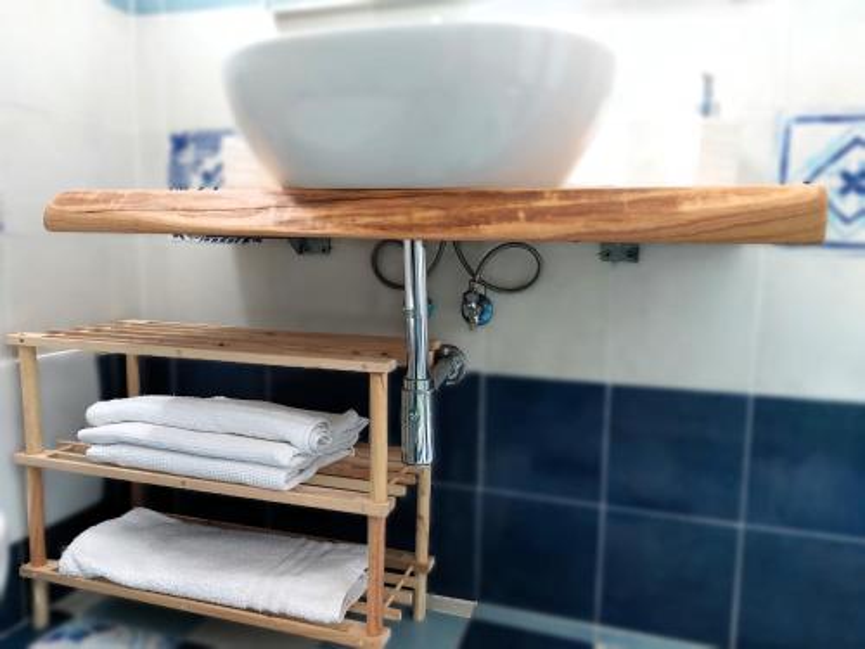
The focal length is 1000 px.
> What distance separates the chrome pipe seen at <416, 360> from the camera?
approximately 1.31 metres
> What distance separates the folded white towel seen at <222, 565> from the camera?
approximately 1.39 metres
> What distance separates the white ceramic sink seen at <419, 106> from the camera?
approximately 1.09 metres
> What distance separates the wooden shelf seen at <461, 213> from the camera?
approximately 1.13 metres
